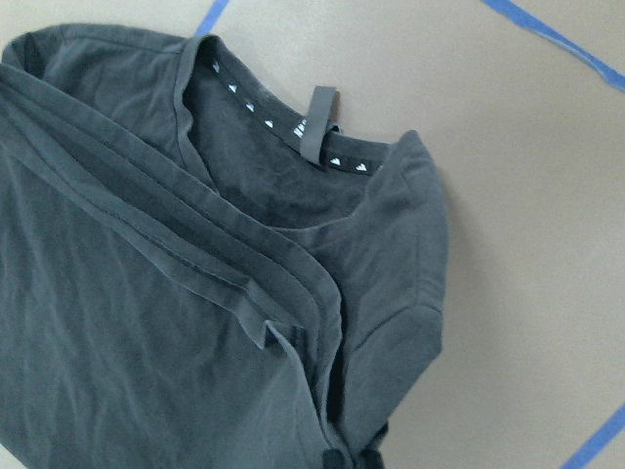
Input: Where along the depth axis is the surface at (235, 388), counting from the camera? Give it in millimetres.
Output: Seen from the camera, the surface at (235, 388) lies at a depth of 337 millimetres.
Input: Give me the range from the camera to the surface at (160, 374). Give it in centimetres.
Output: The surface at (160, 374) sits 35.2 centimetres from the camera.
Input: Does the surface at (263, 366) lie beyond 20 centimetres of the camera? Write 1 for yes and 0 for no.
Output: 1
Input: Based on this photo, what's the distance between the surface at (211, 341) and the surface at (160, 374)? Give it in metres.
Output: Straight-line distance, the surface at (211, 341) to the surface at (160, 374): 0.051 metres.
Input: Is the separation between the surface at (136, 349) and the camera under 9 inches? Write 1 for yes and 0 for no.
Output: 0
